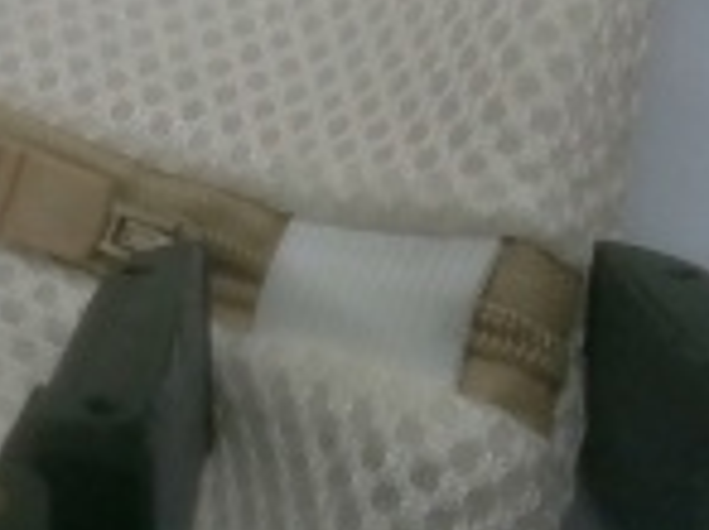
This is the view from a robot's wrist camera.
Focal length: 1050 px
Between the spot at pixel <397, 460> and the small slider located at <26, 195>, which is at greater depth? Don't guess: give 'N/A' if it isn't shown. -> The small slider located at <26, 195> is deeper.
